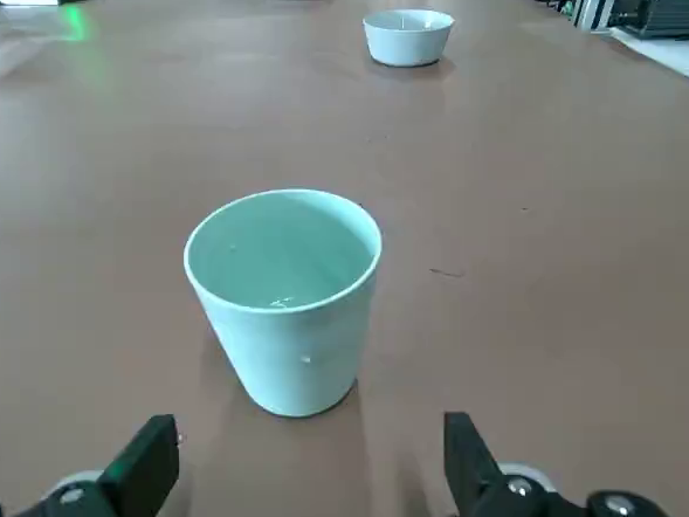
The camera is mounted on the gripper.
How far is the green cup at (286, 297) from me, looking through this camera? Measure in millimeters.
~241 mm
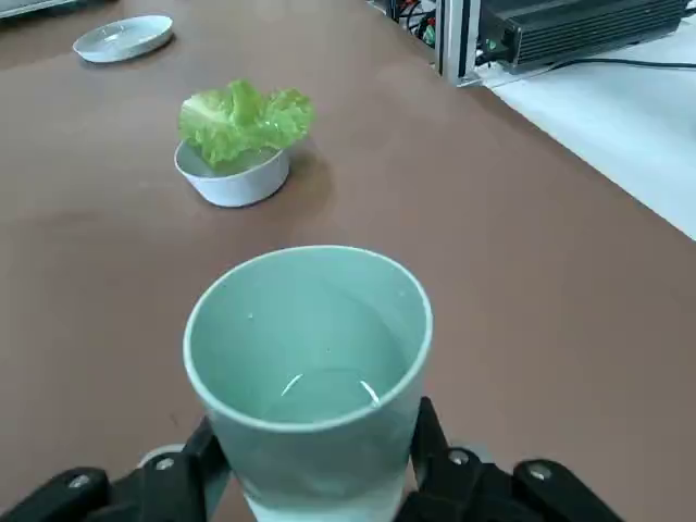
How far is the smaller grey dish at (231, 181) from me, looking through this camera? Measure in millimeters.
~393 mm
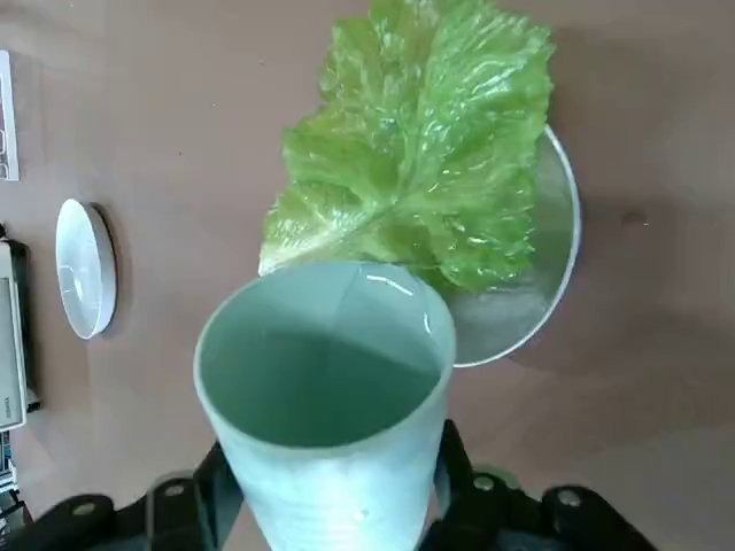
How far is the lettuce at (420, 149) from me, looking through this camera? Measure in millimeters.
~180 mm
